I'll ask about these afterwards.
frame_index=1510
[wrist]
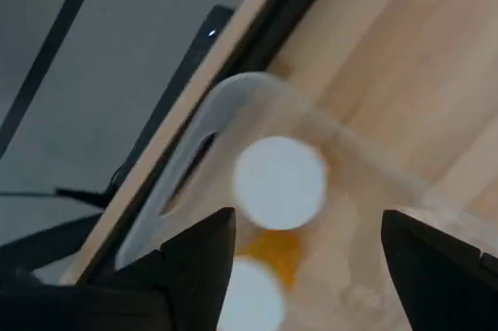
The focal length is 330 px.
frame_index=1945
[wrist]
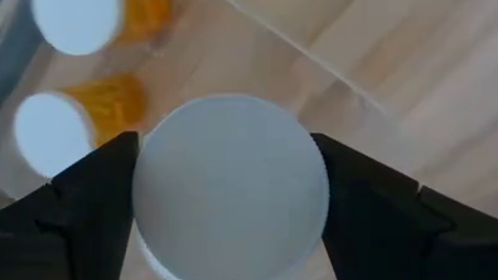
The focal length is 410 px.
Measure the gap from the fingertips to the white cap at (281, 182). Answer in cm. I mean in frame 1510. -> From the fingertips, the distance to the white cap at (281, 182) comes to 5.0 centimetres.
